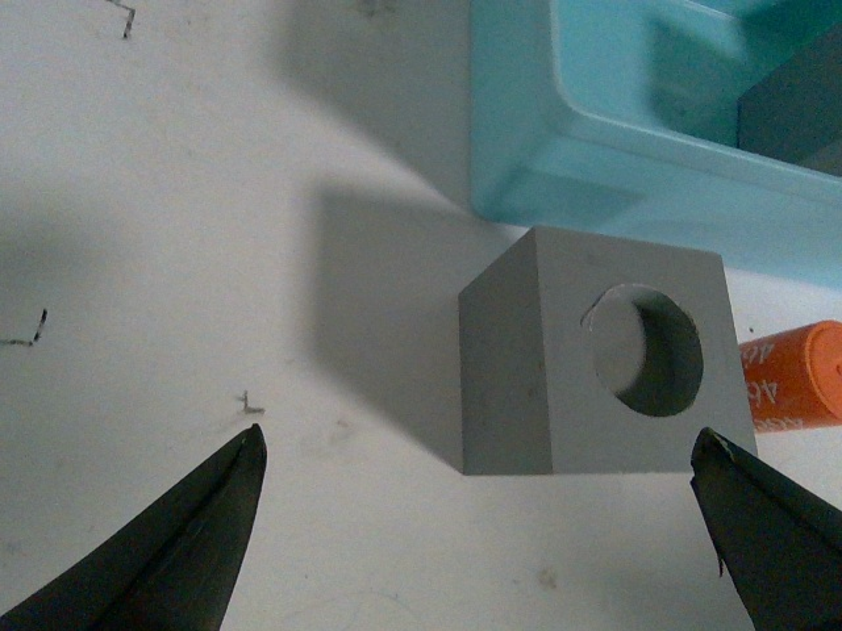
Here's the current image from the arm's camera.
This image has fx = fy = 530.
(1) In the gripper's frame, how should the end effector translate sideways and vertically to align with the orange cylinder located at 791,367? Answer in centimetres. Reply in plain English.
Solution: Shift 14.9 cm to the right and 5.8 cm down.
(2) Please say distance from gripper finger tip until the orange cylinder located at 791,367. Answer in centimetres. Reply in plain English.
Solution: Distance is 19.1 cm.
